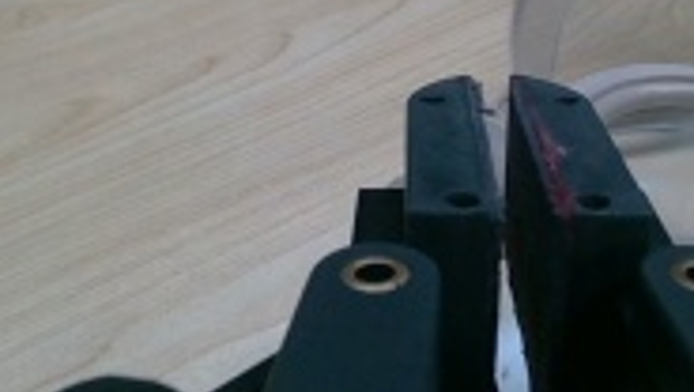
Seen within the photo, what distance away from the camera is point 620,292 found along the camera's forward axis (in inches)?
3.01

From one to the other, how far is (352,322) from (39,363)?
0.170 m

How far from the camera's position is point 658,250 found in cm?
7.4

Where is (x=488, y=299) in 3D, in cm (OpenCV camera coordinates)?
(1.4, 1.0, 8.1)

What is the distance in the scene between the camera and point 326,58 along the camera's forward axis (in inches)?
12.41

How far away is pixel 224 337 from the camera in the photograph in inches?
8.83

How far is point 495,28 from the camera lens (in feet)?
1.119

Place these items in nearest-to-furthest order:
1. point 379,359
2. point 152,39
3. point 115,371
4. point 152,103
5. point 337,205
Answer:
1. point 379,359
2. point 115,371
3. point 337,205
4. point 152,103
5. point 152,39

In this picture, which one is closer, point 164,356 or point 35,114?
point 164,356

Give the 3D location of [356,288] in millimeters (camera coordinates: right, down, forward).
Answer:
(1, 8, 70)

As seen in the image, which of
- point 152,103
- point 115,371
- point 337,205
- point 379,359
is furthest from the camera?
point 152,103

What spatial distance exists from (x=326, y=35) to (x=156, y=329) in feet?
0.486

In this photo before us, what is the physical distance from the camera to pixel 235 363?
0.219 meters

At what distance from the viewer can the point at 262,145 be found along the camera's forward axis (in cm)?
27.8

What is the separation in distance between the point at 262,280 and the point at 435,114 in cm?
14.8

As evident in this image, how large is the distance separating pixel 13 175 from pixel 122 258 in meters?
0.049

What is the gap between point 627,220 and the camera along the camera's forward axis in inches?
2.91

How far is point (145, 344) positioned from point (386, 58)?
15.0 cm

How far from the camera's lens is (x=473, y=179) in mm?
84

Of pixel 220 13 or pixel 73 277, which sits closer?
pixel 73 277

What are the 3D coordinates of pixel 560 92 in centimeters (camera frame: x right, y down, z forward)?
(2.7, -1.3, 10.1)

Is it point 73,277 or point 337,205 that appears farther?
point 337,205

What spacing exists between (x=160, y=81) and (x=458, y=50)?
0.385ft
